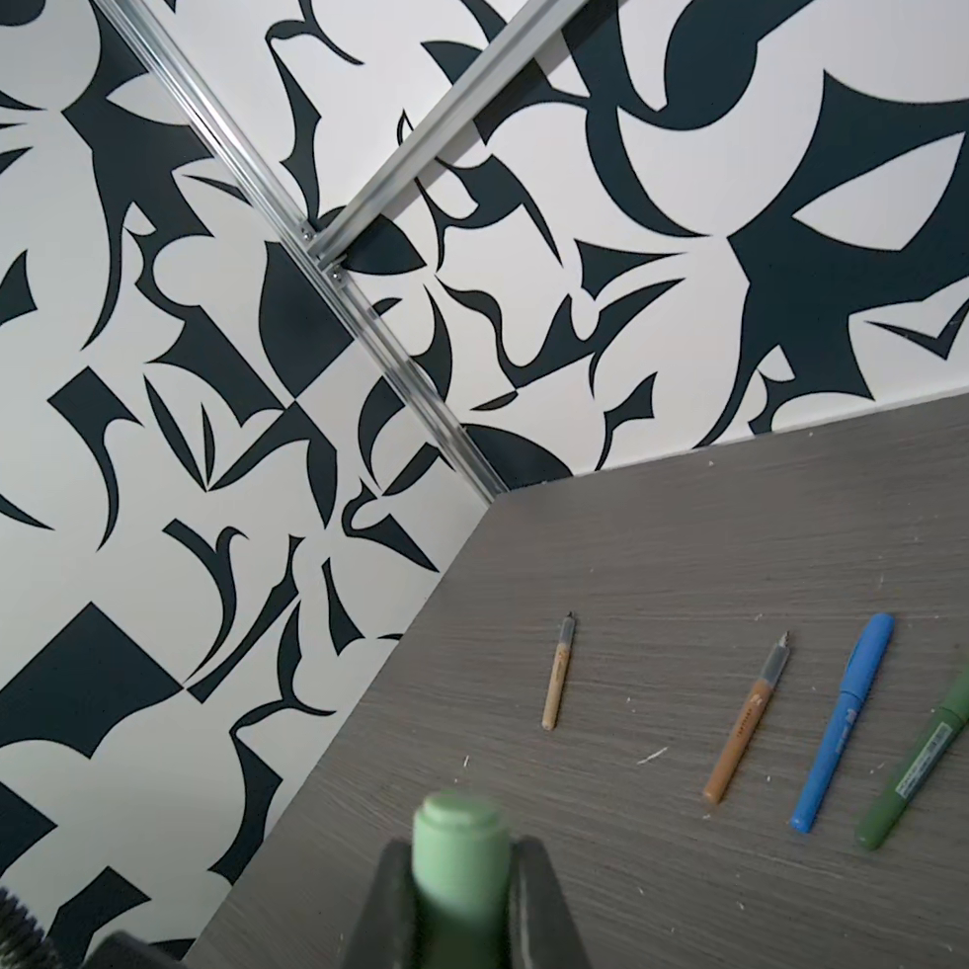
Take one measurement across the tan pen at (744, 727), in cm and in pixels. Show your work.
Actual size ≈ 11.8 cm
Edge pixels: (708, 803), (787, 638)
Apparent size = √((787 − 708)² + (803 − 638)²) = 183 px
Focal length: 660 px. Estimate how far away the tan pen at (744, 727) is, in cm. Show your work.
Distance = focal length × actual size ÷ apparent size = 660 × 11.8 ÷ 183 = 42.6 cm
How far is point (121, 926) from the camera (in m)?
0.69
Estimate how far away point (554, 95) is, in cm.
58.8
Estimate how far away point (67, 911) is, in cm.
66.5
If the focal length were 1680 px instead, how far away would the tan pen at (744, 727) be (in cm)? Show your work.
Distance = focal length × actual size ÷ apparent size = 1680 × 11.8 ÷ 183 = 108.3 cm
